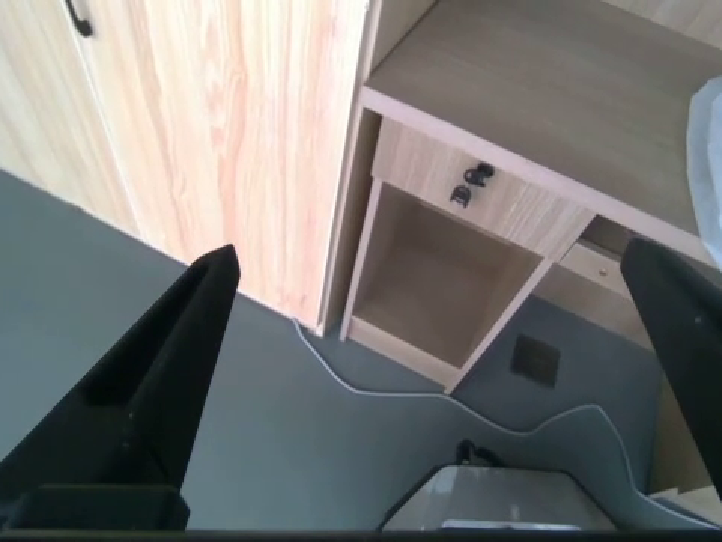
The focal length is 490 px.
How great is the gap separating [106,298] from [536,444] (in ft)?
3.558

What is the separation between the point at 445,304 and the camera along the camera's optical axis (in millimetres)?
1146

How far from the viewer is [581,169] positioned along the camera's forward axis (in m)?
0.549

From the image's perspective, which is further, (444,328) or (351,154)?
(444,328)

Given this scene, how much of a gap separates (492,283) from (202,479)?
776 millimetres

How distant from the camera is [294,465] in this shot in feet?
3.391

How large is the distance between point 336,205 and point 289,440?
0.565 m

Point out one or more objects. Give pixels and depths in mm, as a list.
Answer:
- floor (21,258): 1263 mm

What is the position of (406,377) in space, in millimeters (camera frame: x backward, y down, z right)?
(-1174, 257, 112)

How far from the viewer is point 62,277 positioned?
124.5cm

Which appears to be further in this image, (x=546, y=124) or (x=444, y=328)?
(x=444, y=328)

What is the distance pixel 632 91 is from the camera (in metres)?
0.644

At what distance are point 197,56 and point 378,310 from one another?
63.6 cm

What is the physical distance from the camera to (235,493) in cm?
99.2

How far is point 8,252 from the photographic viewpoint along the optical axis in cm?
127.1

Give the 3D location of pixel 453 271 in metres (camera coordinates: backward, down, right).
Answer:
(-1.201, 0.004, 0.230)

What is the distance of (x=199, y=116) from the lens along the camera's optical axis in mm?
788
